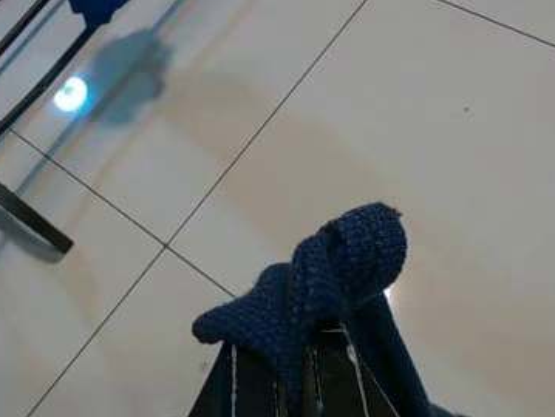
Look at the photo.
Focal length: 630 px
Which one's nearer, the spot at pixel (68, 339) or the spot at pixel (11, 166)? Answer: The spot at pixel (68, 339).
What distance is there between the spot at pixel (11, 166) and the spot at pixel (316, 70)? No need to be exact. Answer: 546mm.
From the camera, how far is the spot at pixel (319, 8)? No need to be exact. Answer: 1065mm.
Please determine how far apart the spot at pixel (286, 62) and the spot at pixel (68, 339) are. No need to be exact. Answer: 555mm.
